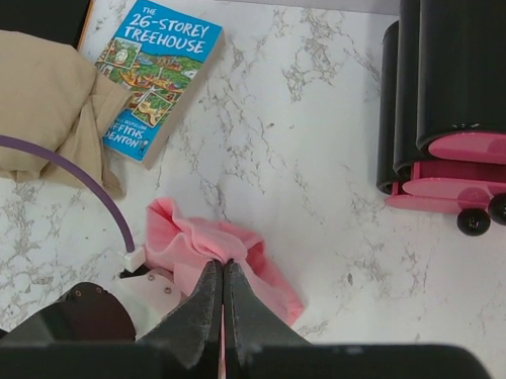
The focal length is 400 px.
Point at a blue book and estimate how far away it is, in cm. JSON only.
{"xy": [157, 53], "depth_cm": 49.2}
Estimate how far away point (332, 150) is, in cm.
47.1
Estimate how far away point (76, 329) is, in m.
0.211
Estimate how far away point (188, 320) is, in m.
0.090
